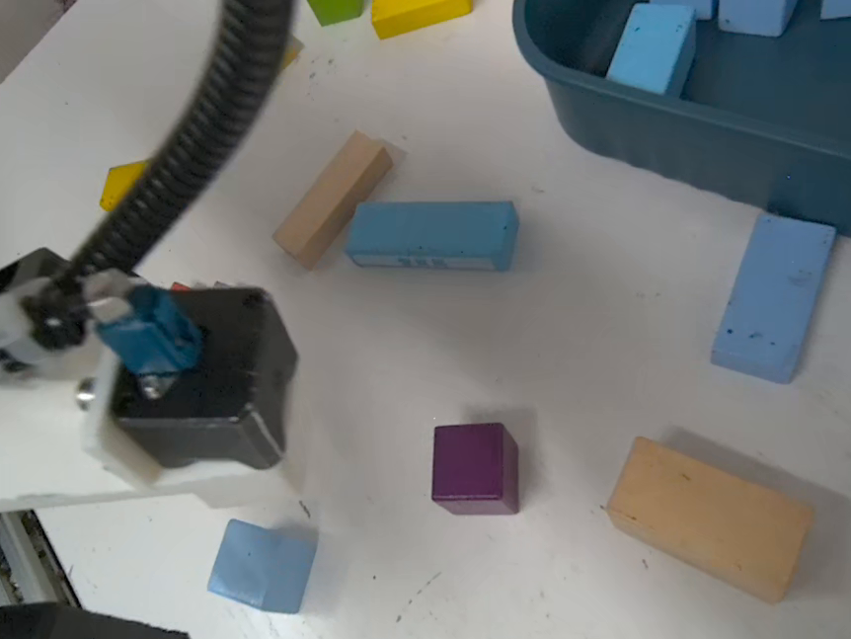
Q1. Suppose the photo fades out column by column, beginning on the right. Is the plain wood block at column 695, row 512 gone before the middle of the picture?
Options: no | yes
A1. yes

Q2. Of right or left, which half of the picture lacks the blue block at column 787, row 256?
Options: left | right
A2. left

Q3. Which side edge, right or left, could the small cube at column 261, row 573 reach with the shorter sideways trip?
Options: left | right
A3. left

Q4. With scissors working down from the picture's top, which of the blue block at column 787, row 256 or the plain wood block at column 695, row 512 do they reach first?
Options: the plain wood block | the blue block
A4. the blue block

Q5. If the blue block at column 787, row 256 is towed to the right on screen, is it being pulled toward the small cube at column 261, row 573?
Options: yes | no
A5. no

